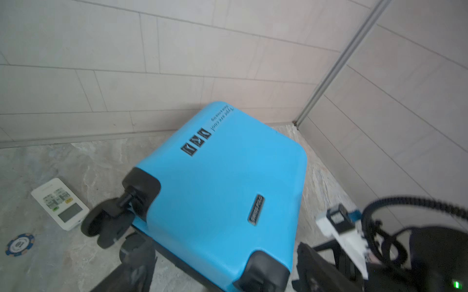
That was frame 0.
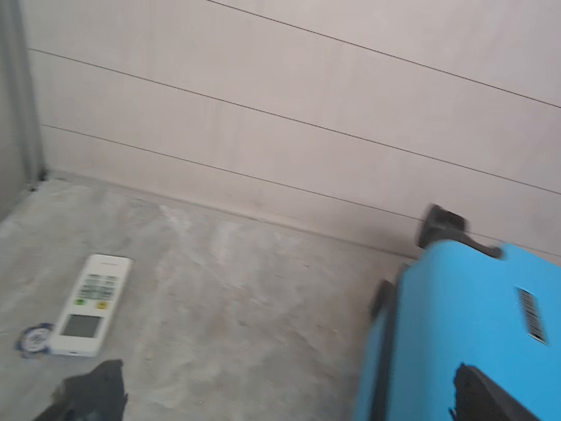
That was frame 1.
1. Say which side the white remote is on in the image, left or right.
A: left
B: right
A
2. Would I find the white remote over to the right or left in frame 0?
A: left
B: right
A
